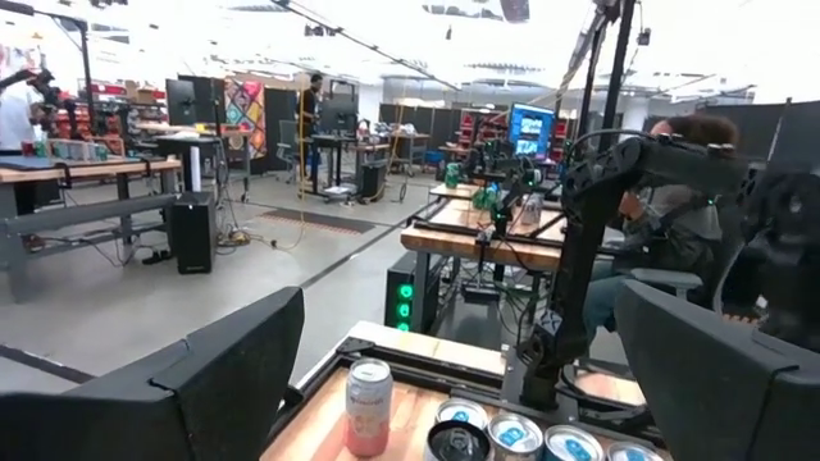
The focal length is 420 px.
**Does the can at pixel column 516, row 439 lie on the left-hand or right-hand side of the gripper?**
right

**Tell me the distance between the camera and the can at pixel column 516, row 439. Answer in inches. A rough figure will do. Number only.**
15

**Report the can at pixel column 516, row 439's offset above or below the gripper's aim line in the tool frame. Answer in inches. A rough figure will do. Number only. Positive means up.**
-10

